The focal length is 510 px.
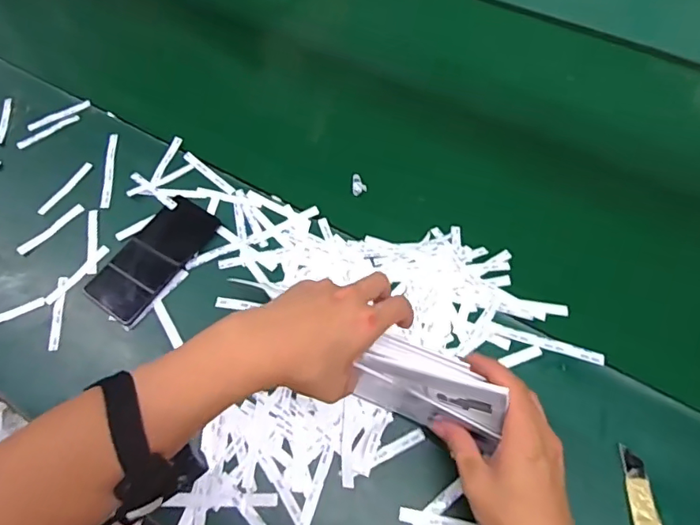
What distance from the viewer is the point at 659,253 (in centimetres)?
105.5

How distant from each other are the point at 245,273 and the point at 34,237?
272 mm

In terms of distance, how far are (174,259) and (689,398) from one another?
988 mm

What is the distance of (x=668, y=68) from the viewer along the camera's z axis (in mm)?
965

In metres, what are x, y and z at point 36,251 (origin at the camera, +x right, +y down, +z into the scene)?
(-0.385, -0.013, 0.587)

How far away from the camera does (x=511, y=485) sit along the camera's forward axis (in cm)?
39.4

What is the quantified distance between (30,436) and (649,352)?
109.3 cm

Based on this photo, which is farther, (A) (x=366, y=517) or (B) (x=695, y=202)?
(B) (x=695, y=202)

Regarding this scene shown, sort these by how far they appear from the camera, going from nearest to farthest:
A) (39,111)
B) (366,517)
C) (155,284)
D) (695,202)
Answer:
(366,517)
(155,284)
(39,111)
(695,202)

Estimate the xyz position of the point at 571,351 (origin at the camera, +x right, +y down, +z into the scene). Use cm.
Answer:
(22.3, 8.9, 54.6)

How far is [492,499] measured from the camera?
15.64 inches

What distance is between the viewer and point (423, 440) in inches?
19.62

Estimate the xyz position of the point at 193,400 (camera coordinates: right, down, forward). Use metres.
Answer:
(-0.106, 0.091, 0.333)

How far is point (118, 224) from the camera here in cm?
60.1

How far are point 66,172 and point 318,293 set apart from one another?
0.441 m

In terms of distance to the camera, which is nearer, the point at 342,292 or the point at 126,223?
the point at 342,292

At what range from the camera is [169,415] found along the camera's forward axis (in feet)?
1.079

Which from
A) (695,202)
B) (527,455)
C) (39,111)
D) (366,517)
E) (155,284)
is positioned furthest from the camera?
(695,202)

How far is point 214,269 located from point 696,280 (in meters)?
0.917

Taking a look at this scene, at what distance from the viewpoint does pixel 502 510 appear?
393 mm

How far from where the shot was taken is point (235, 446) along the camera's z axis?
1.604ft

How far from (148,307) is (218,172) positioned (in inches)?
7.89
